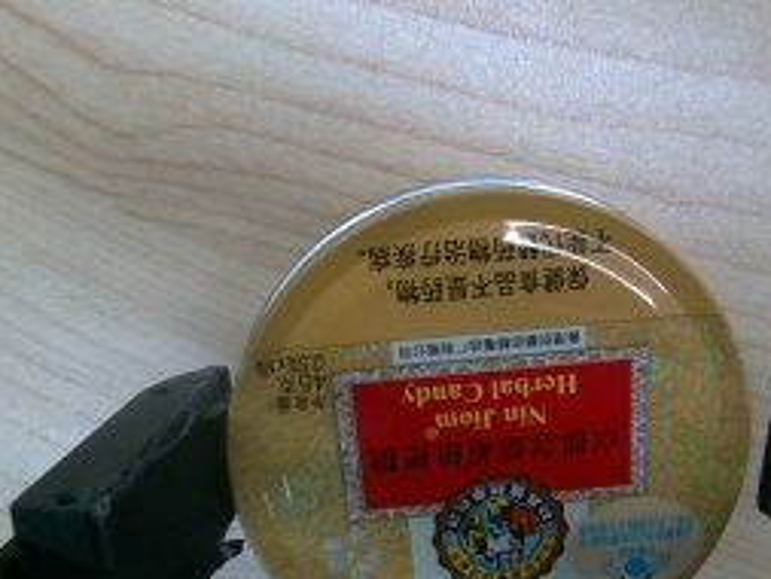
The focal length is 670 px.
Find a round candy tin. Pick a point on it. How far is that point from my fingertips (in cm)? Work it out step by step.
Where the fingertips would meet: pixel (499, 403), depth ≈ 11.2 cm
Round candy tin: pixel (489, 409), depth ≈ 7.4 cm
Forward = object depth - fingertip depth = 7.4 - 11.2 = -3.8 cm
Right of the fingertips ≈ -0.4 cm
Down from the fingertips ≈ -0.2 cm
Total distance = √(forward² + right² + down²) = √((-3.8)² + (-0.4)² + (-0.2)²) = 3.8 cm
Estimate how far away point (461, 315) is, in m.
0.071
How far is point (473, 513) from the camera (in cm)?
7.7
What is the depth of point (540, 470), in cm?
7.6
